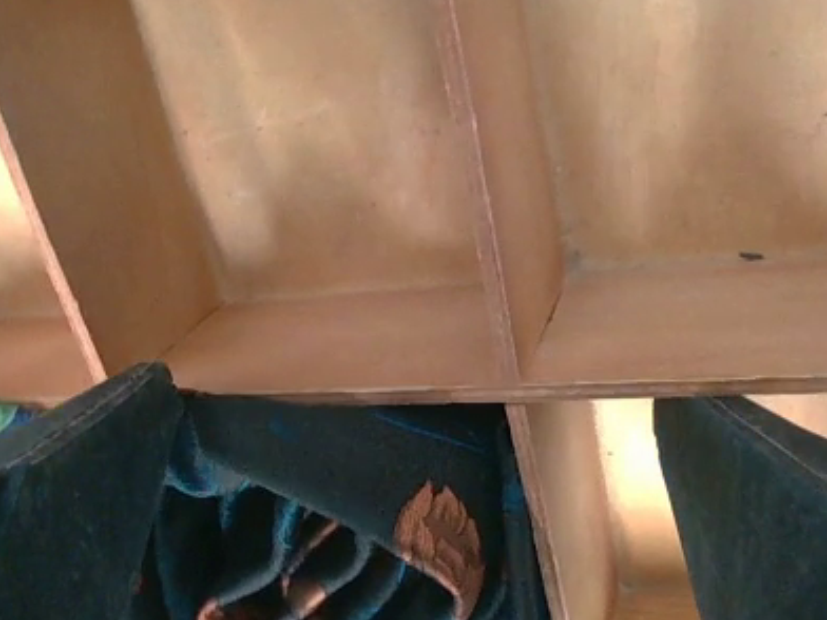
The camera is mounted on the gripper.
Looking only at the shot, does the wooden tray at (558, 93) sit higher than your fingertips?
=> Yes
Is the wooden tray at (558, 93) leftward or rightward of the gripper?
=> Right
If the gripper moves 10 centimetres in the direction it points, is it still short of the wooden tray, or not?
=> No
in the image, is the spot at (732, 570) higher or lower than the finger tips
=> Lower
